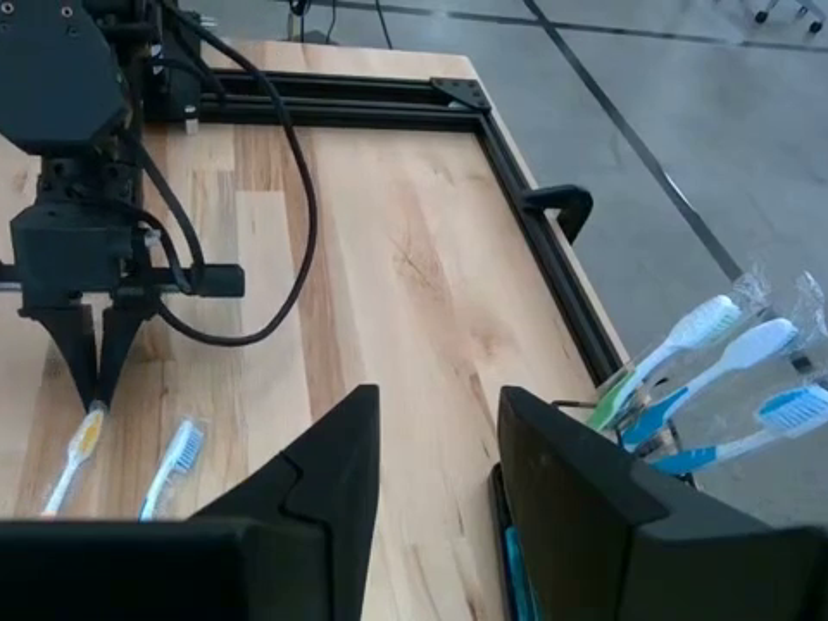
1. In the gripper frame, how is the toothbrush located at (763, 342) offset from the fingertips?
right by 15.5 cm, down by 4.3 cm and forward by 13.0 cm
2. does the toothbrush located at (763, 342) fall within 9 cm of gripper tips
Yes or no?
no
